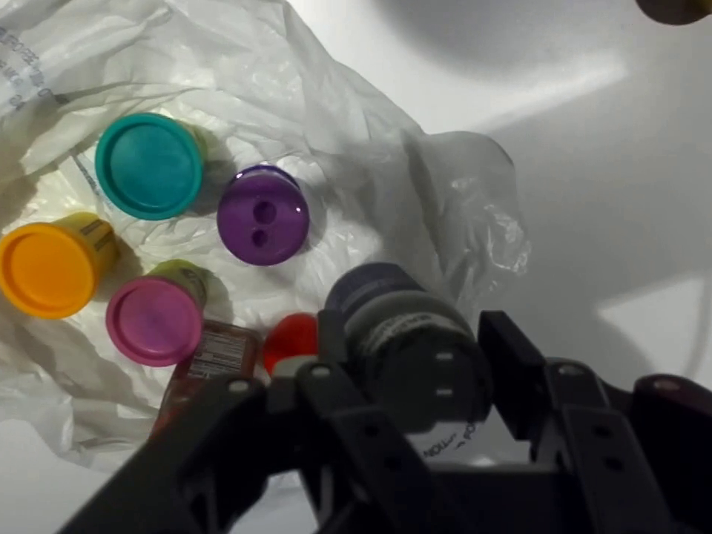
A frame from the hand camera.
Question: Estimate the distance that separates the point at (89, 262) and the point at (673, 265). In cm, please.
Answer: 34.1cm

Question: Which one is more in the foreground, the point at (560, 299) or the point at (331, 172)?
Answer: the point at (331, 172)

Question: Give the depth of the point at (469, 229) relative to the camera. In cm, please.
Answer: 28.5cm

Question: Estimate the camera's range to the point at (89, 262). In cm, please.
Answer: 26.4cm

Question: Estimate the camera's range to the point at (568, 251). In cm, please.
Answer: 34.5cm

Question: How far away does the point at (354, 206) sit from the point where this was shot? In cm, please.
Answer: 29.9cm

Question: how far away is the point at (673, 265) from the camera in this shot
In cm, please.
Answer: 35.3cm

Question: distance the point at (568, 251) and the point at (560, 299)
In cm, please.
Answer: 3.2cm

